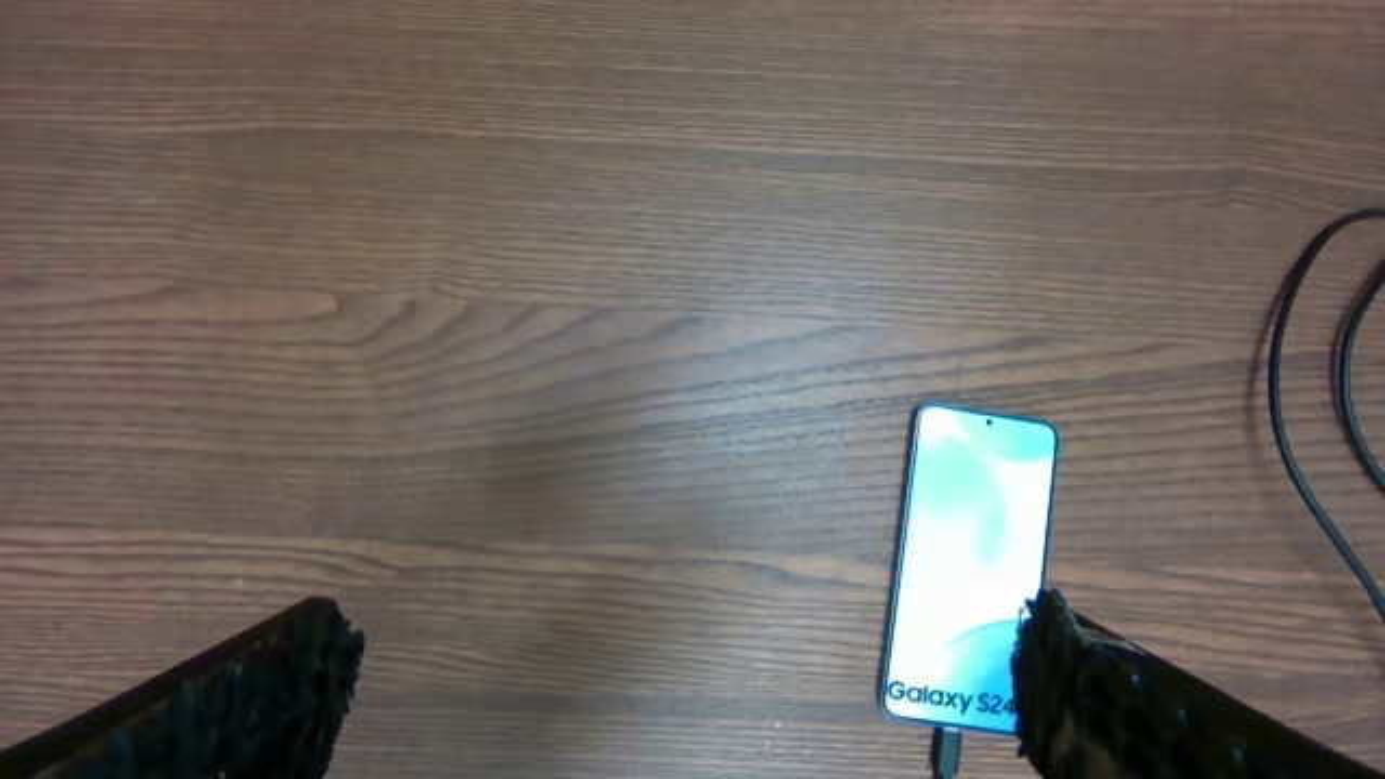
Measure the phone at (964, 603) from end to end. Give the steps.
Real size ≈ 15.6 cm
Endpoints: (949, 724), (990, 413)
Apparent size = √((990 - 949)² + (724 - 413)²) = 314 px
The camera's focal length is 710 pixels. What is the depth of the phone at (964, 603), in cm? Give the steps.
Depth = focal length · real size / apparent size = 710 · 15.6 / 314 = 35.3 cm
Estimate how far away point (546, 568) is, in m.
0.350
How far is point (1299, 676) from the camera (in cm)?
36.6
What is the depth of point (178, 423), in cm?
34.7
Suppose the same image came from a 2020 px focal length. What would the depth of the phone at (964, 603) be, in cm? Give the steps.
Depth = focal length · real size / apparent size = 2020 · 15.6 / 314 = 100.4 cm
